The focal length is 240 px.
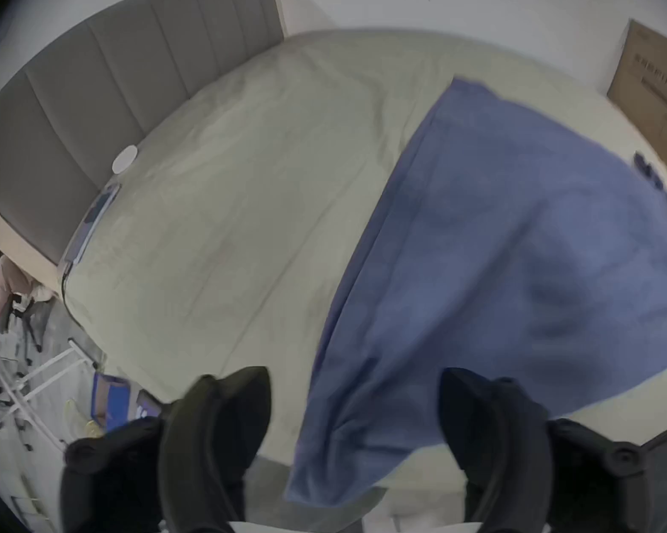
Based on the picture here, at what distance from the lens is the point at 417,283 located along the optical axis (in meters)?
0.151

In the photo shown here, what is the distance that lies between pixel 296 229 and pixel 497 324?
162mm

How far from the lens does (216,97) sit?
1.267ft

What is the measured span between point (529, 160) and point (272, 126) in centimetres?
31.5

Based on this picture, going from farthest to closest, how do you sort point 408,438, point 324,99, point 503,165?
point 324,99 → point 503,165 → point 408,438

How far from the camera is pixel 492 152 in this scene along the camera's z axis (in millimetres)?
202

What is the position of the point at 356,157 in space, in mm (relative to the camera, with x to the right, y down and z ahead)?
(21, -106, 218)

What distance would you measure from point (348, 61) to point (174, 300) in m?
0.508

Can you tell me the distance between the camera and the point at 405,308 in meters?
0.145

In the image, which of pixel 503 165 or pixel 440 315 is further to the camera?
pixel 503 165

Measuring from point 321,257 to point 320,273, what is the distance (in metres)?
0.012

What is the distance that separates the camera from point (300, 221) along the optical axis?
19.2 cm

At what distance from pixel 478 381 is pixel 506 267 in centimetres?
10.7

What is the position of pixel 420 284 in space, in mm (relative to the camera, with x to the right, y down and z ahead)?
(56, 12, 150)

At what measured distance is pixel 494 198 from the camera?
0.174m

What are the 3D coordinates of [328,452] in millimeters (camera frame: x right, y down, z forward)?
(-5, 110, 116)

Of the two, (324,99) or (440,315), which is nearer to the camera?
(440,315)

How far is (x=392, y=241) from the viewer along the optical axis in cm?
16.9

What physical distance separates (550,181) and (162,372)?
1.329 ft

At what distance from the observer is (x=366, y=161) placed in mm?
213

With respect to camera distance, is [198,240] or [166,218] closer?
[198,240]

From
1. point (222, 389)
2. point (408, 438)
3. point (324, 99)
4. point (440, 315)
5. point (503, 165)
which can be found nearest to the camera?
point (222, 389)

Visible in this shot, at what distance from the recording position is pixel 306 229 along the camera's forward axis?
0.612 ft
